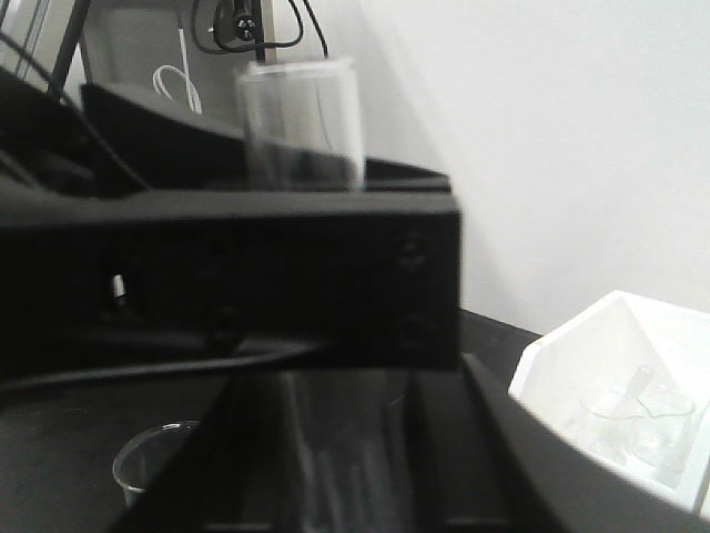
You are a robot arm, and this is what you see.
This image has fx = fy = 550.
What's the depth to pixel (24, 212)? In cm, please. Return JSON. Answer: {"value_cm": 7.2}
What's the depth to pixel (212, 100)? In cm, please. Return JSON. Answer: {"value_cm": 87.1}
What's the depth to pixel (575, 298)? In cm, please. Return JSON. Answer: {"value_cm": 72.6}
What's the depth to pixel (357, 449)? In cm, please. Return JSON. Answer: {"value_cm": 8.8}
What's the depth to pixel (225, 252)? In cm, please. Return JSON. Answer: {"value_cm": 7.0}
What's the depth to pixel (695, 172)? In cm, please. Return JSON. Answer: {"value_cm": 59.7}
